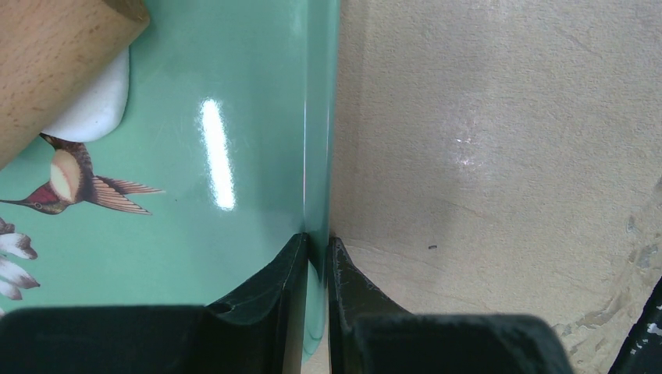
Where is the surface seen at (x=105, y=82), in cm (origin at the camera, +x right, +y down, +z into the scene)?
(-8.3, -3.9, 11.9)

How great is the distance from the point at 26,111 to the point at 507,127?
16.5 centimetres

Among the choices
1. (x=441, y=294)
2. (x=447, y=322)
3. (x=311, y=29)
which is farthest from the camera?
(x=441, y=294)

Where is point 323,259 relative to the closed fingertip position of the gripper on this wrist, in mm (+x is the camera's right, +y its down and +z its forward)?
(2, 8, 5)

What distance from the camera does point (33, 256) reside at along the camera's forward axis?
0.159 meters

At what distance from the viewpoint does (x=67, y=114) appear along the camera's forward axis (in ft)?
0.405

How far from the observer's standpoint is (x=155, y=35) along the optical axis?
0.116m

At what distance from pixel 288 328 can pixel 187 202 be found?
0.271 ft

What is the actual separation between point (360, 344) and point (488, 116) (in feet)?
0.380

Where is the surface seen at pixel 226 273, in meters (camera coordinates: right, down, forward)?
(-0.053, 0.040, 0.159)

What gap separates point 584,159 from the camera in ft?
0.427

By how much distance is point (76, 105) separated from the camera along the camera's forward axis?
12.2 centimetres

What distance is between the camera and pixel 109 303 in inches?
6.68

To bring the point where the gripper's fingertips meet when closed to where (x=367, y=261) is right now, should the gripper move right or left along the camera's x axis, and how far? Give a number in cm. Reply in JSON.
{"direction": "right", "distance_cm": 2.2}

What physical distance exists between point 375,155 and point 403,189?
0.019m

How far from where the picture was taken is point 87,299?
16.9 centimetres

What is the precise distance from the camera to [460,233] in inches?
5.79

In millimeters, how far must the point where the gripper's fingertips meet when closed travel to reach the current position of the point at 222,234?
43

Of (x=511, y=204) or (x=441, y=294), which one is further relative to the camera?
(x=441, y=294)

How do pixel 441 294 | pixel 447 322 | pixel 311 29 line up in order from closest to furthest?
pixel 447 322 → pixel 311 29 → pixel 441 294

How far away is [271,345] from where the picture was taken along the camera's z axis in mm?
66

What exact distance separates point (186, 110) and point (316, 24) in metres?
0.058

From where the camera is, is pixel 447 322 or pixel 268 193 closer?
pixel 447 322

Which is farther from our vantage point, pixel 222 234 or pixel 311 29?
pixel 222 234

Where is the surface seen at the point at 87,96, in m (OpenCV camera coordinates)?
(-0.091, -0.034, 0.120)

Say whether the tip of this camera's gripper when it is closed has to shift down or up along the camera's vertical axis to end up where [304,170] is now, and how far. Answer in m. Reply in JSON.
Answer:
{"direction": "up", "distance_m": 0.032}

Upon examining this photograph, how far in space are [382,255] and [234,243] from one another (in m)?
0.068
